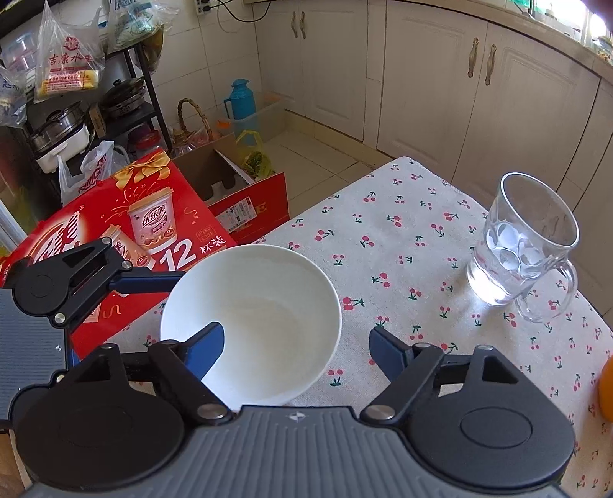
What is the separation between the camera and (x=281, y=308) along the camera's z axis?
172mm

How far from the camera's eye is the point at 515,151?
661 mm

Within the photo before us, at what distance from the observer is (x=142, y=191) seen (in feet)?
1.263

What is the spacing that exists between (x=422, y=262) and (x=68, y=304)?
0.281 meters

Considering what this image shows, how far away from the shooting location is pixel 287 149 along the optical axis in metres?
1.410

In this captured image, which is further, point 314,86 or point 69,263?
point 314,86

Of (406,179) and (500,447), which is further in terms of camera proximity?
(406,179)

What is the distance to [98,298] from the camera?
5.84 inches

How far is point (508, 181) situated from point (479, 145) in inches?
32.26

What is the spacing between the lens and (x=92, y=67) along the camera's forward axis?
23.81 inches

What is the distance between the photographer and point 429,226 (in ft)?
0.888

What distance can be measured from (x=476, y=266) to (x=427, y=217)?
84 millimetres

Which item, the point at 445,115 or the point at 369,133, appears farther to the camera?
the point at 369,133

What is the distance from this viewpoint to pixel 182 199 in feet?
1.190

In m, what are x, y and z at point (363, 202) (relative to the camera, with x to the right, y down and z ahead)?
(0.072, -0.065, 0.298)

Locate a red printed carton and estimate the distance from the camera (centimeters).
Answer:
(115, 222), 35.2 centimeters

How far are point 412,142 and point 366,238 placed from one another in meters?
0.947

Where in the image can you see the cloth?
(402,245)

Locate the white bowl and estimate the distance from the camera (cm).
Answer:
[261,314], 17.4 cm

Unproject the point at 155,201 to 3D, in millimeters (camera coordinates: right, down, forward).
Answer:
(-202, -88, 367)
